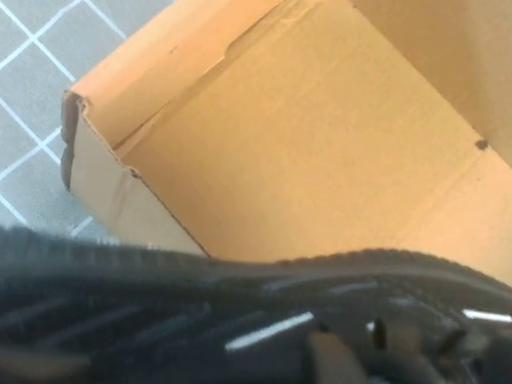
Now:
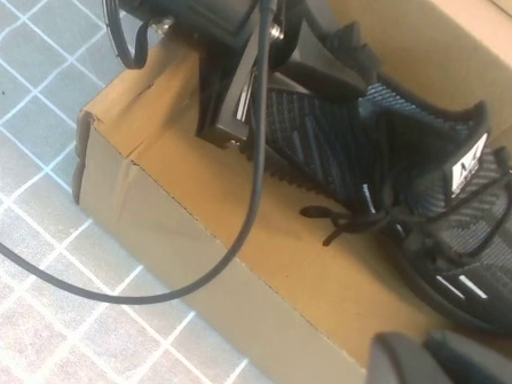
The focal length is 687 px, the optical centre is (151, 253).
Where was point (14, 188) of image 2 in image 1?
out of view
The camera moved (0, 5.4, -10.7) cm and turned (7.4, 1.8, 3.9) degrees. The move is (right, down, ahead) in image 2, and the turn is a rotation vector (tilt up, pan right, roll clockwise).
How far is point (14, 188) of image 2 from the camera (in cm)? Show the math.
Same point in image 1: out of view, so can't triangulate
Depth ≈ 48.3 cm
